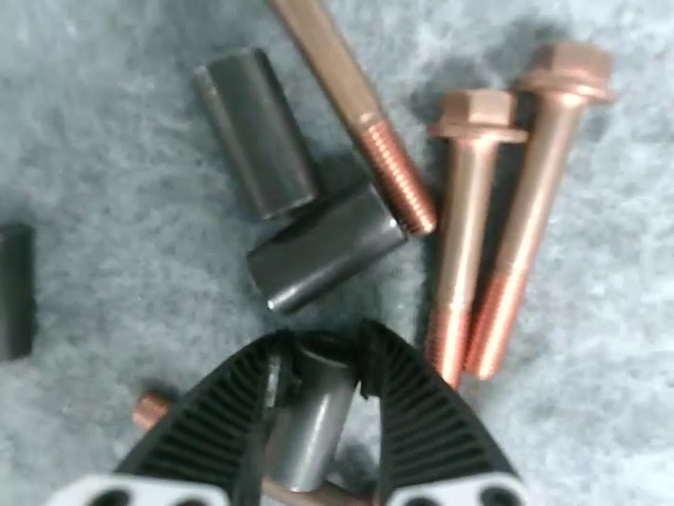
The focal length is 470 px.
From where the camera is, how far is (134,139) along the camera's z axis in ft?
0.37

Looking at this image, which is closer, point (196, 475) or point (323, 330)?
point (196, 475)

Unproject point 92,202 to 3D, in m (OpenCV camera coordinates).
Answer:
(-0.063, -0.012, 0.118)

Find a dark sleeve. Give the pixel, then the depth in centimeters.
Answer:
[313,414], 10.9 centimeters

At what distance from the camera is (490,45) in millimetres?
101

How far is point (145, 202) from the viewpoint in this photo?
11.7cm

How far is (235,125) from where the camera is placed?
9.6 centimetres

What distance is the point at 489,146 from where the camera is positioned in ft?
0.31

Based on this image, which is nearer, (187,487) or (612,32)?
(187,487)

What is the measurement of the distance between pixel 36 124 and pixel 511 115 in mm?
110

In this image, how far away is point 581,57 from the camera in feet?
0.29

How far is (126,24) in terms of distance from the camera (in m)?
0.11

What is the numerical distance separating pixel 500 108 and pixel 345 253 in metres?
0.04

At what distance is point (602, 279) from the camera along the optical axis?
4.30 inches

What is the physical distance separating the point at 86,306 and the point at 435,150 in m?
0.10

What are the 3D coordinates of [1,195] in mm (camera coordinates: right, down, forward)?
(-88, -15, 120)

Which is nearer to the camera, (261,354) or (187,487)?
(187,487)

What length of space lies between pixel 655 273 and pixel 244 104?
9.7cm
